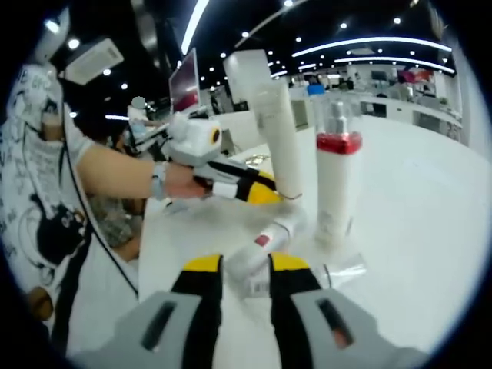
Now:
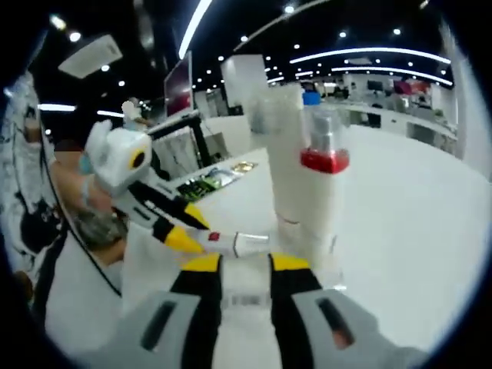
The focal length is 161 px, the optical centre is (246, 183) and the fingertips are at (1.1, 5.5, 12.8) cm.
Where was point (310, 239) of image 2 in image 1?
[329, 222]
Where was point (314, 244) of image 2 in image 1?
[332, 226]
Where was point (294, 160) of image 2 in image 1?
[309, 145]
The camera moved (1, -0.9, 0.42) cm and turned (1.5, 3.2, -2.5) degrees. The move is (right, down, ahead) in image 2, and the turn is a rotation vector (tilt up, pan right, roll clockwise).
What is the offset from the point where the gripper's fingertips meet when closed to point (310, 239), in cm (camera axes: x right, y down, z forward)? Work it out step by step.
In image 1: (329, 222)
Lens distortion: too large to triangulate
Estimated depth ~ 15.1 cm
Right of the camera ~ 6.7 cm
Down from the camera ~ 5.8 cm
From the fingertips = (right, down, depth) - fingertips = (6.7, 5.8, 15.1) - (1.1, 5.5, 12.8) = (5.6, 0.3, 2.3) cm
Between the fingers? no
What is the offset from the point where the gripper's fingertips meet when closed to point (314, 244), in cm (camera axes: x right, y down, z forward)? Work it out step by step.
In image 1: (332, 226)
Lens distortion: too large to triangulate
Estimated depth ~ 14.9 cm
Right of the camera ~ 7.1 cm
Down from the camera ~ 6.3 cm
From the fingertips = (right, down, depth) - fingertips = (7.1, 6.3, 14.9) - (1.1, 5.5, 12.8) = (6.0, 0.8, 2.1) cm
Between the fingers? no
